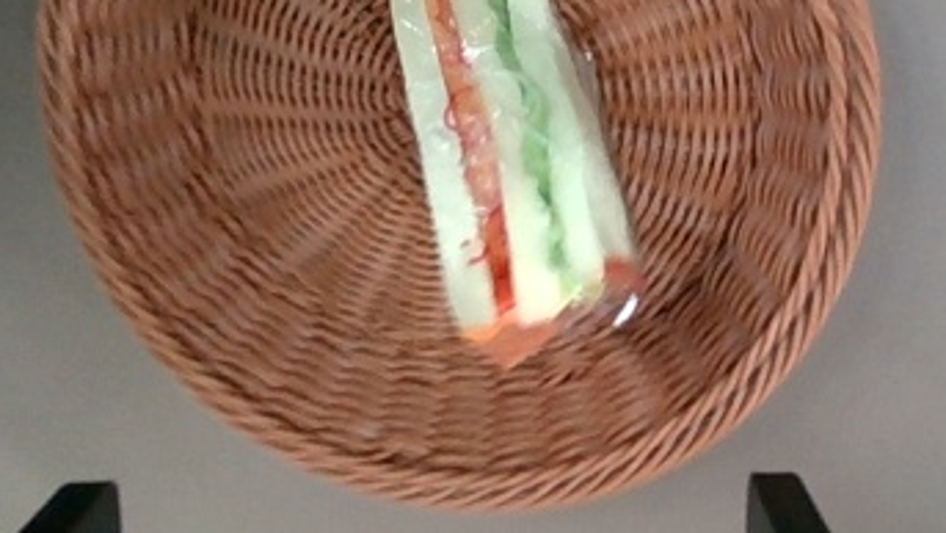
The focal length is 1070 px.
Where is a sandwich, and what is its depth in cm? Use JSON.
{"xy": [508, 133], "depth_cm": 31.6}
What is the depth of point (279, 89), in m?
0.415
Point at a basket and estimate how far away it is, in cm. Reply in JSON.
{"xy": [186, 175], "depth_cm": 42.4}
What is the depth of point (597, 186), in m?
0.315
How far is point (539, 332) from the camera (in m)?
0.297
